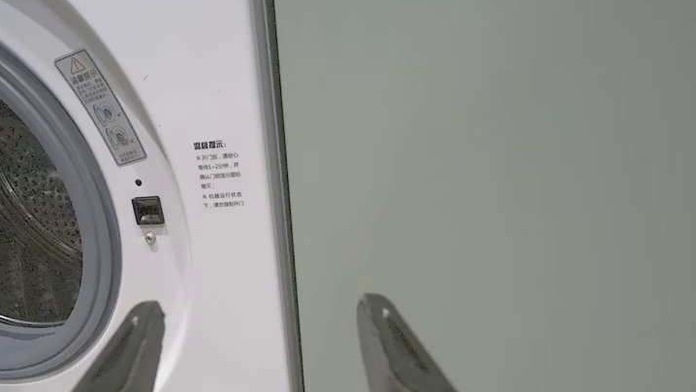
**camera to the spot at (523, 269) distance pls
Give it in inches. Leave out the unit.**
13.6

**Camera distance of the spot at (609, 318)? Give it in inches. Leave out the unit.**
14.2

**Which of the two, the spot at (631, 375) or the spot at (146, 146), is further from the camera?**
spot at (631, 375)

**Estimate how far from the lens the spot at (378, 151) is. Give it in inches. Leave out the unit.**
12.4

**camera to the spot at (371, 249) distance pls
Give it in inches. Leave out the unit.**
13.3

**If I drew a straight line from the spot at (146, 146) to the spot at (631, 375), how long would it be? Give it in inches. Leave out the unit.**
15.7

